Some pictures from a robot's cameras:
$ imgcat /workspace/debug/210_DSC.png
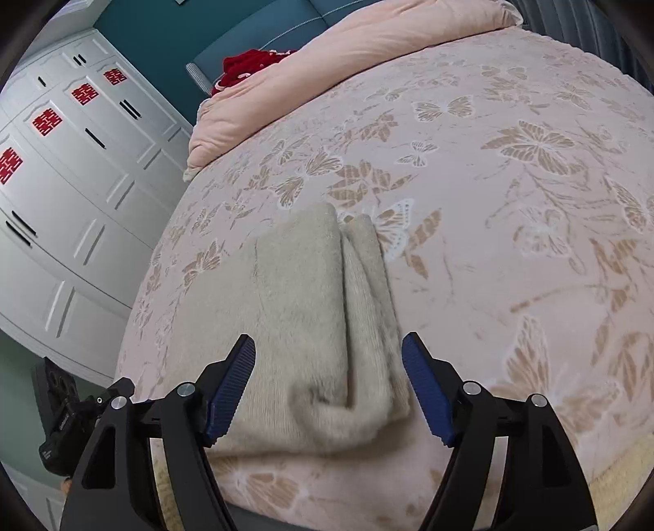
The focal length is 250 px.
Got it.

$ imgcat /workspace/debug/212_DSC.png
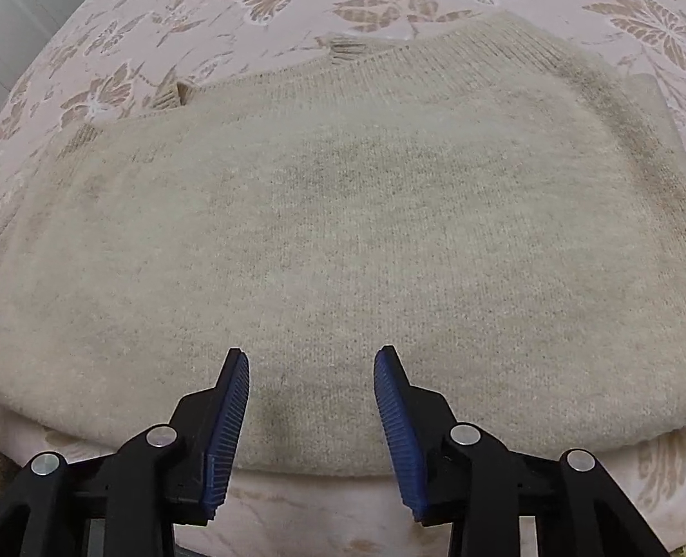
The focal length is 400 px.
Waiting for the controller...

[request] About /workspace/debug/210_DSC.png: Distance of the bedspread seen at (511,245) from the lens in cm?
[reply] 18.9 cm.
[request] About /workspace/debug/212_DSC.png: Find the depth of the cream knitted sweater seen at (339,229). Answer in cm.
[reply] 17.6 cm.
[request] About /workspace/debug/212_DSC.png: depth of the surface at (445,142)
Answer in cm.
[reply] 18.3 cm.
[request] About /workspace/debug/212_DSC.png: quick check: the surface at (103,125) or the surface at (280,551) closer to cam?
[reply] The surface at (280,551).
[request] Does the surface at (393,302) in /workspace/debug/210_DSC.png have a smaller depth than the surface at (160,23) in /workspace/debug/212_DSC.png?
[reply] Yes.
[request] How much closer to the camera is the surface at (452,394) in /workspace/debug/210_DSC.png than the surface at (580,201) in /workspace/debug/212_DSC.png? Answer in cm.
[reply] 8.5 cm.
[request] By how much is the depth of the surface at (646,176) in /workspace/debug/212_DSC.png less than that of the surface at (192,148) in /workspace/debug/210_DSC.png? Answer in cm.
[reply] 78.5 cm.
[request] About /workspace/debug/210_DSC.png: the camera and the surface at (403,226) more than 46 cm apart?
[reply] No.
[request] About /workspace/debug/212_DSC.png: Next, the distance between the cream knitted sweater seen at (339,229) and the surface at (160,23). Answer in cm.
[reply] 46.9 cm.
